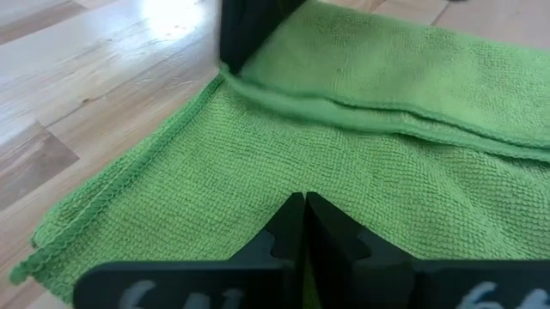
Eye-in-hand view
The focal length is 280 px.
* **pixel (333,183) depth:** 4 in.
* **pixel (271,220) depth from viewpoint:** 3 in.
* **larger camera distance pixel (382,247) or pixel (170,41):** Pixel (170,41).
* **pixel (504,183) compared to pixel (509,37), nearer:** Pixel (504,183).
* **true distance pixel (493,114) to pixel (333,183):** 4 in.
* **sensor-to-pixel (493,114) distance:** 5 in.
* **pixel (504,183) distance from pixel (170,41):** 8 in.
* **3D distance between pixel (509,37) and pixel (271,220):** 8 in.
